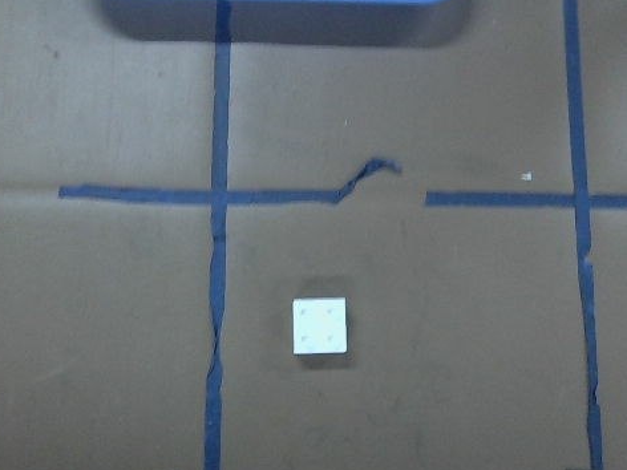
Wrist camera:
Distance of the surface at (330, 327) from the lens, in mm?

367 mm

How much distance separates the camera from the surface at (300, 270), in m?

0.394 m

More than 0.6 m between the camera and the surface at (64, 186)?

Nope

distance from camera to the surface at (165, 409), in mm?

376 mm

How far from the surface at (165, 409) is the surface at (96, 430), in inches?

1.7 in

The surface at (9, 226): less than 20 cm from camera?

Nope

